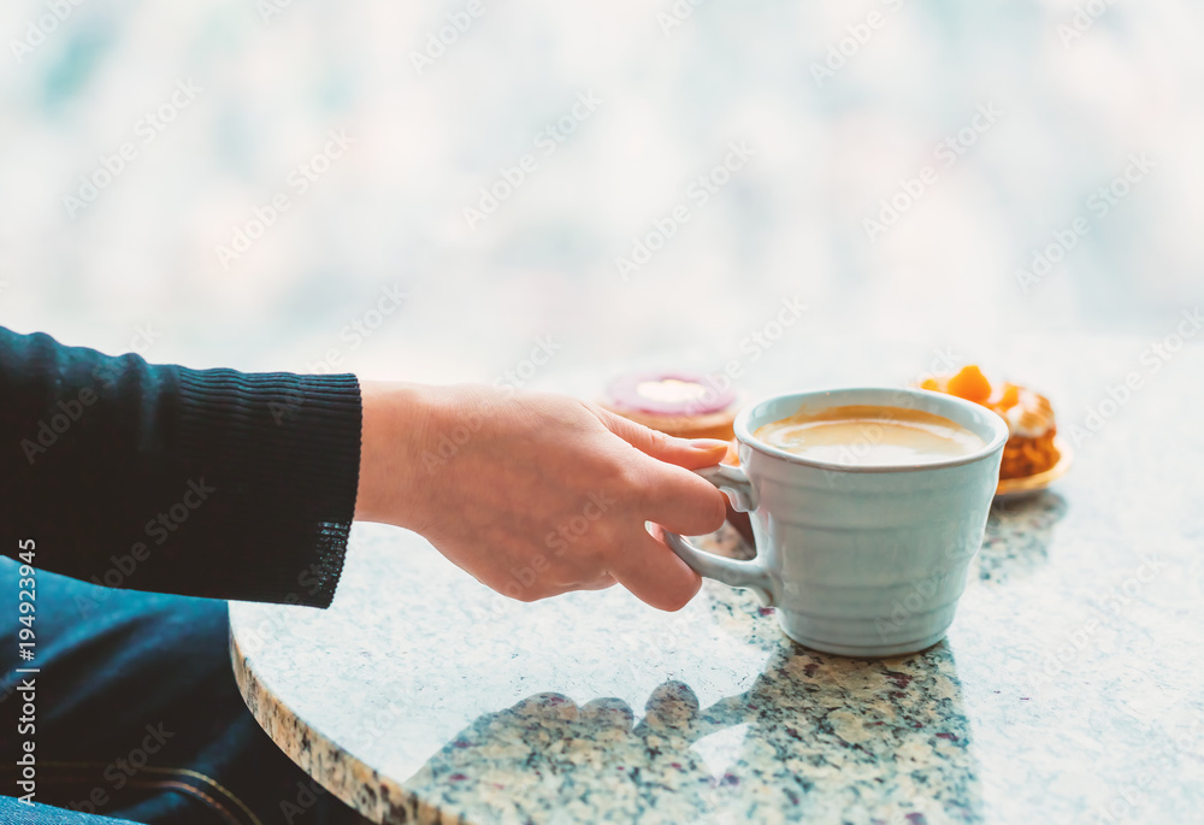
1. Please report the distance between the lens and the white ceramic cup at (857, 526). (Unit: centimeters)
57.8 cm, roughly.
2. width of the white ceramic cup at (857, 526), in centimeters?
Close to 9.7 cm.
